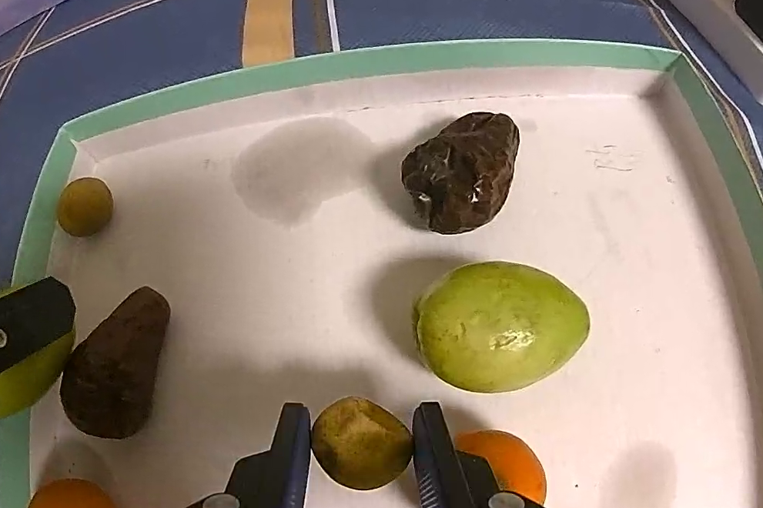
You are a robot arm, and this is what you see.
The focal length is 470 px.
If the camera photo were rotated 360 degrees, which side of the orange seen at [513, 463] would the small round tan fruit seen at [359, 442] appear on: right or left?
left
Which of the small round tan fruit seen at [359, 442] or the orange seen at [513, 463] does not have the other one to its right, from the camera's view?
the orange
